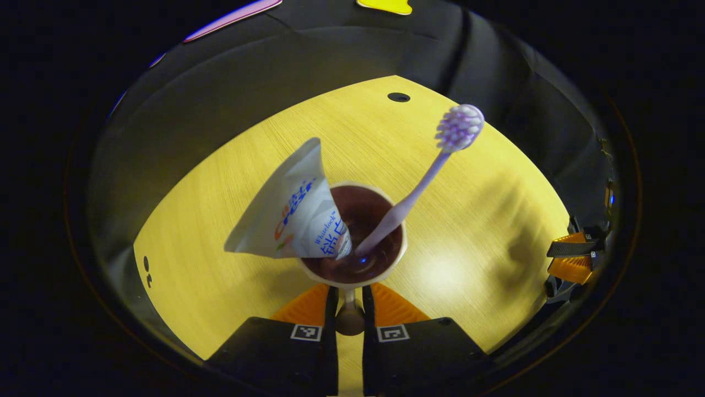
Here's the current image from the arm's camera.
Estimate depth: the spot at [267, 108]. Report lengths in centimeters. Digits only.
29
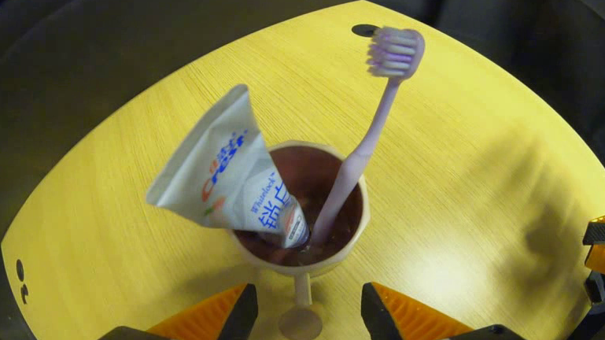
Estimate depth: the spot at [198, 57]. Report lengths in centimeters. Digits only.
34
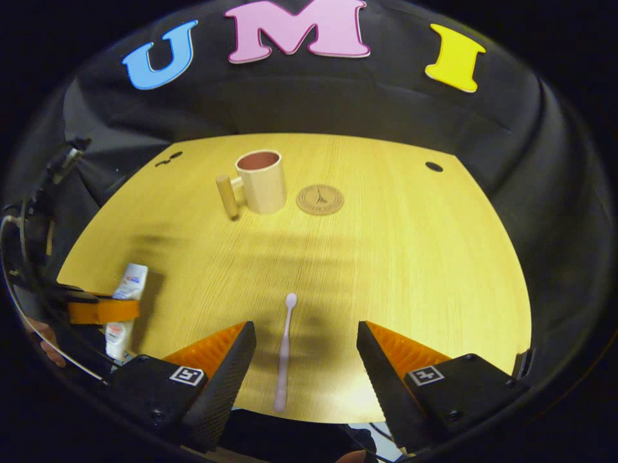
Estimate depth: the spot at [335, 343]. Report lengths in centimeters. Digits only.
22
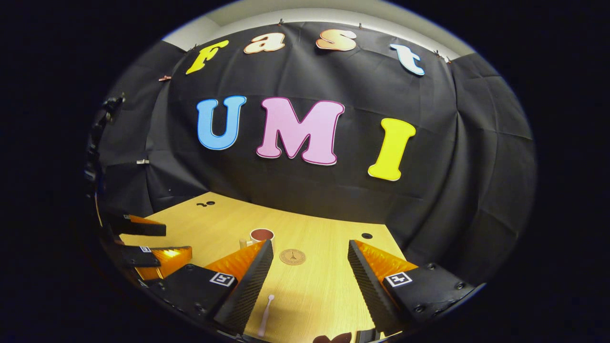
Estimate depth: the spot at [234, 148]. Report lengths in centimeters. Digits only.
61
